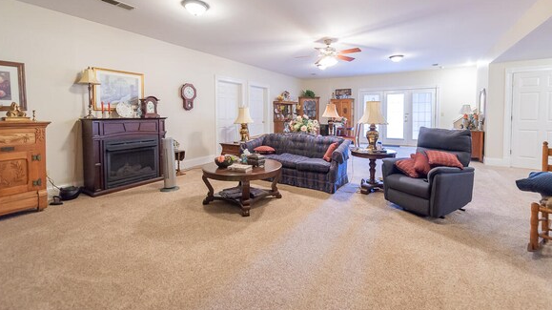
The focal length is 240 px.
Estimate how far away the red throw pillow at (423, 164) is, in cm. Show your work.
Endpoints: (423, 151), (423, 177)
Actual size ≈ 30.6 cm
Size in pixels = 177 − 151 = 26 px
Distance = focal length × actual size / size in pixels = 240 × 30.6 / 26 = 282.5 cm
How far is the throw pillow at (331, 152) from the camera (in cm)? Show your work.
Endpoints: (334, 142), (325, 161)
Actual size ≈ 33.4 cm
Size in pixels = √((334 − 325)² + (161 − 142)²) = 21 px
Distance = focal length × actual size / size in pixels = 240 × 33.4 / 21 = 381.7 cm
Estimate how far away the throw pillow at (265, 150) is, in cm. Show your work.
Endpoints: (253, 150), (275, 150)
Actual size ≈ 38.4 cm
Size in pixels = 275 − 253 = 22 px
Distance = focal length × actual size / size in pixels = 240 × 38.4 / 22 = 418.9 cm
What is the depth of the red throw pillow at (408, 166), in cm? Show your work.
Endpoints: (412, 154), (417, 178)
Actual size ≈ 30.7 cm
Size in pixels = √((417 − 412)² + (178 − 154)²) = 25 px
Distance = focal length × actual size / size in pixels = 240 × 30.7 / 25 = 294.7 cm
